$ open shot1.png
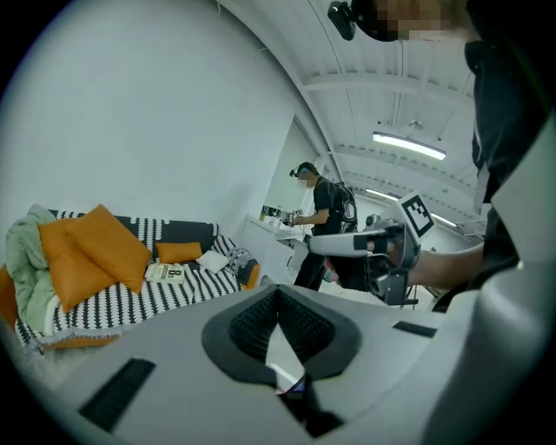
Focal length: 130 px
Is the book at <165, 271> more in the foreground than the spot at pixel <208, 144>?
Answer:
yes
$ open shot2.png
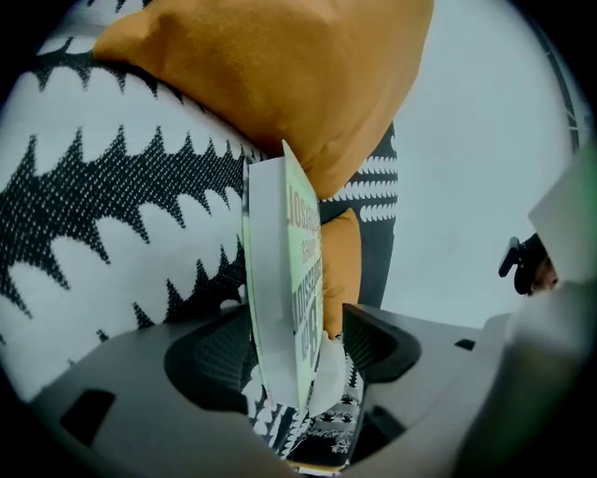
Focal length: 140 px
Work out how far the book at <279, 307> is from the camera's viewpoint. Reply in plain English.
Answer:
0.080 metres.
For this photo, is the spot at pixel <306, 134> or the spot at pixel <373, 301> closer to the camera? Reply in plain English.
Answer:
The spot at pixel <306, 134> is in front.
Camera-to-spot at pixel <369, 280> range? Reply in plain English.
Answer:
Approximately 0.464 metres.
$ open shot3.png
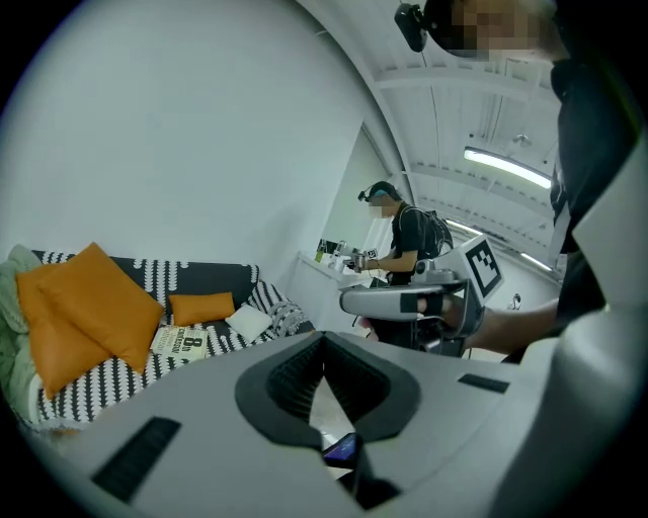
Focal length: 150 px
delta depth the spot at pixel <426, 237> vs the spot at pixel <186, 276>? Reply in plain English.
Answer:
It's 0.168 metres farther away.
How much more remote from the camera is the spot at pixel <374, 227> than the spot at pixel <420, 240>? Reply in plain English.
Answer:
Just about 1.934 metres.
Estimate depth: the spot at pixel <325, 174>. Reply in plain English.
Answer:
The spot at pixel <325, 174> sits about 1.283 metres away.
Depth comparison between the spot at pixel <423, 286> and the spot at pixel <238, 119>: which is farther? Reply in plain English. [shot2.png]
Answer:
The spot at pixel <423, 286> is the farther one.
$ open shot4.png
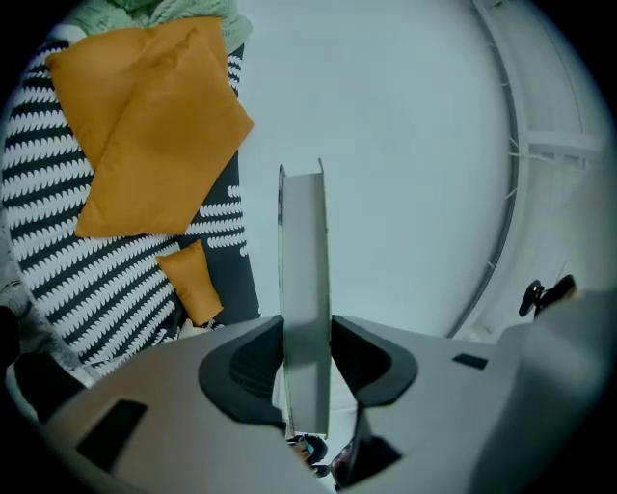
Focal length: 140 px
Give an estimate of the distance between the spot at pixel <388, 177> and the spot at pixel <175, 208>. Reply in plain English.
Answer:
I get 0.840 metres.
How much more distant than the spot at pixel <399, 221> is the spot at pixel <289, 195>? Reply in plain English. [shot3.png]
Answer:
My estimate is 0.156 metres.
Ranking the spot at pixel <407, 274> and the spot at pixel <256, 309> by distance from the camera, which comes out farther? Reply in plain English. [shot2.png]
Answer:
It would be the spot at pixel <407, 274>.
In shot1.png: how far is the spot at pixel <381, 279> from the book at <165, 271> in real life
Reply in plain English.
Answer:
Looks like 1.070 metres.
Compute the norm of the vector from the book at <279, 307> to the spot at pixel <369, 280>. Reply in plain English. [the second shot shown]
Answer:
It's about 0.480 metres.
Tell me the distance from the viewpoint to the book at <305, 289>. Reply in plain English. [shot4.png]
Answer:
Around 0.111 metres.
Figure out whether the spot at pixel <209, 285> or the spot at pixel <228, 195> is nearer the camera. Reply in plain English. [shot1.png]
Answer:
I'd say the spot at pixel <209, 285>.
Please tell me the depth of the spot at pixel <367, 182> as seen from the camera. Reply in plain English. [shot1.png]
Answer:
That's 3.472 metres.
